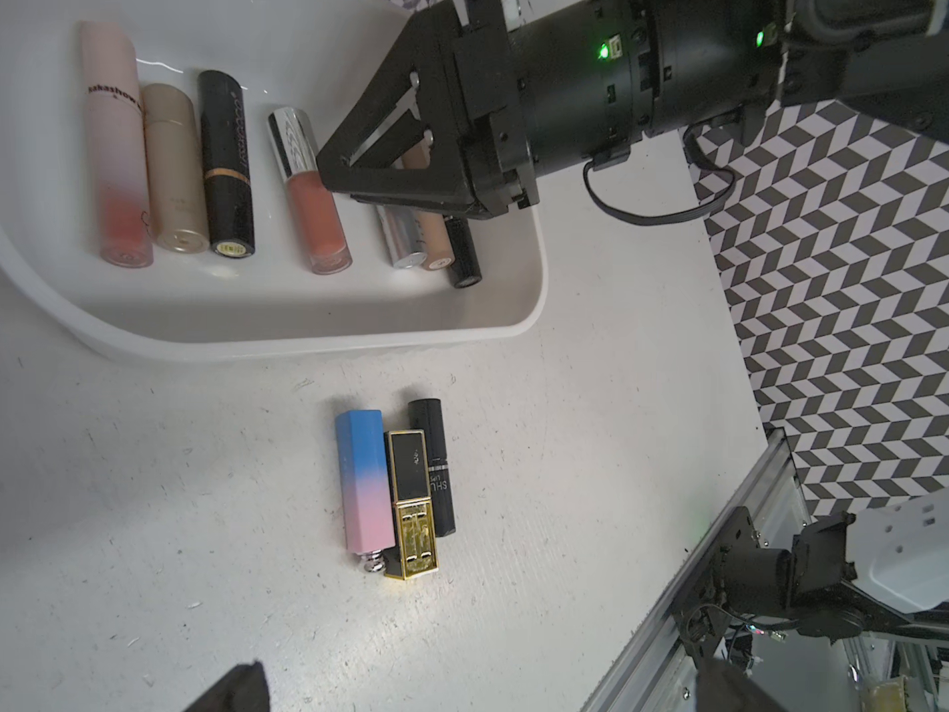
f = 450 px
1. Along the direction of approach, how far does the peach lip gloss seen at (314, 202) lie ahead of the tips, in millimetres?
210 millimetres from the fingertips.
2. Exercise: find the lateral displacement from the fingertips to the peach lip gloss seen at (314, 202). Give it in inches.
Estimate: 3.1 inches to the left.
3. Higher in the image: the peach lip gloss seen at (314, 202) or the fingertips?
In the image, the peach lip gloss seen at (314, 202) appears higher than the fingertips.
